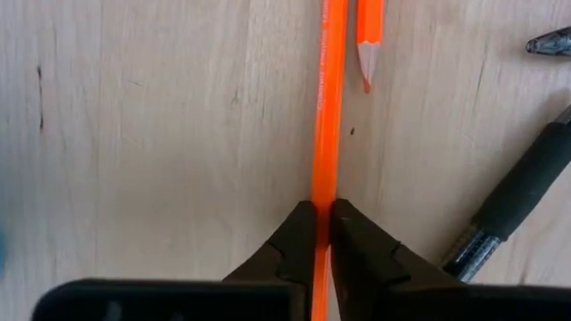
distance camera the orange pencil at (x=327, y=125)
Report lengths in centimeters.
9.4 cm

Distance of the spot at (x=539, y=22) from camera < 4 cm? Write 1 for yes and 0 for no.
0

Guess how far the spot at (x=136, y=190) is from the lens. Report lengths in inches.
4.0 in

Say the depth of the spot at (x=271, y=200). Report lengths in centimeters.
10.0 cm

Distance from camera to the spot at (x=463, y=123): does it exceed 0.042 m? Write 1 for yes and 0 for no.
1

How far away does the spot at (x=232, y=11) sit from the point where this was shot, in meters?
0.094 m

